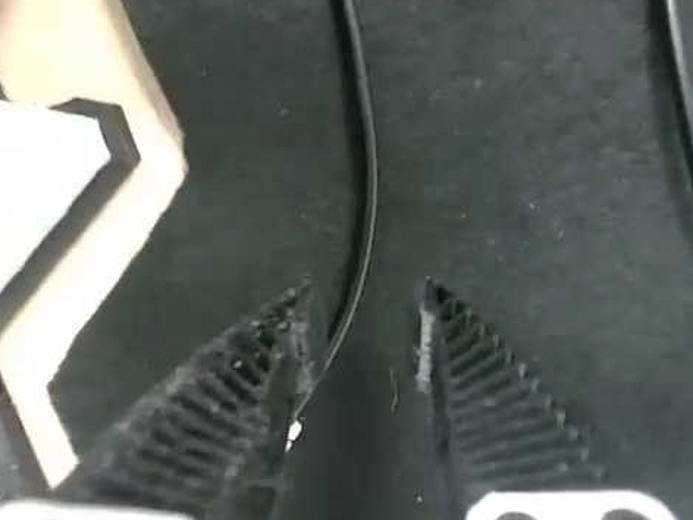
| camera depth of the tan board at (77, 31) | 15 centimetres |
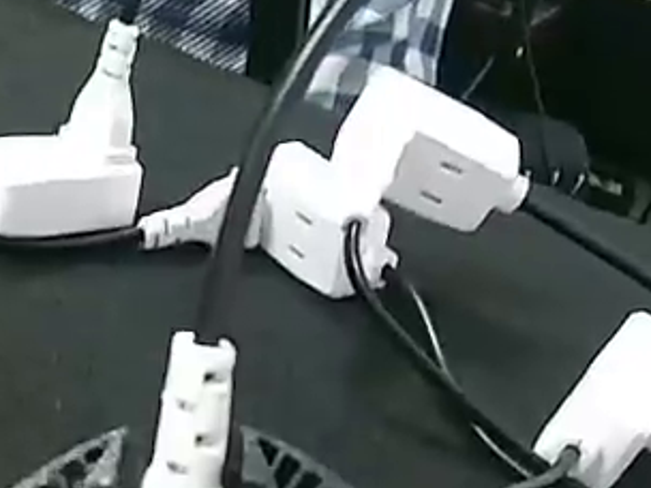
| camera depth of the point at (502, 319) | 29 centimetres |
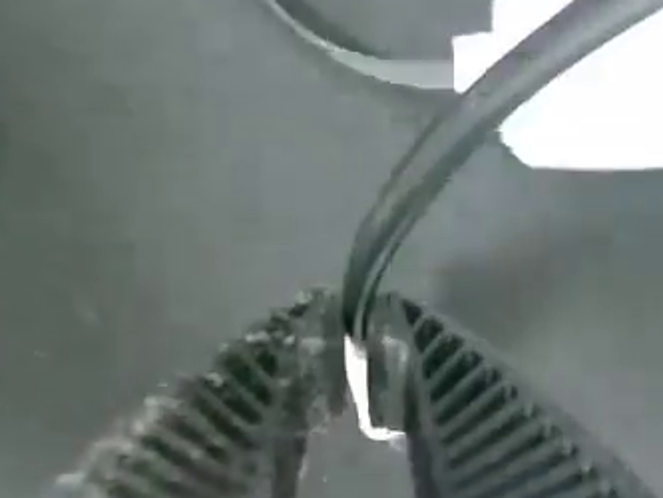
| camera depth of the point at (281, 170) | 19 centimetres |
